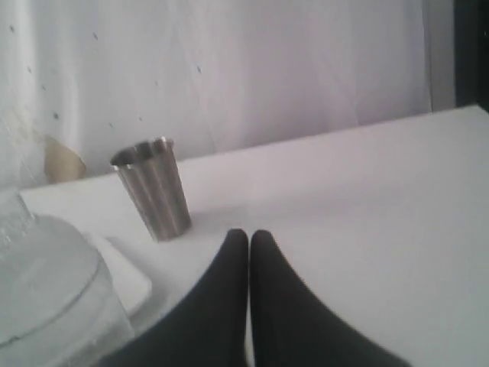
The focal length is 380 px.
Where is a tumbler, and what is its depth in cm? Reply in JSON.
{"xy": [152, 199], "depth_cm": 52.7}
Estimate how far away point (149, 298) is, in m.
0.43
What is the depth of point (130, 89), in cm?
87.0
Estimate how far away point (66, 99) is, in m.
0.90
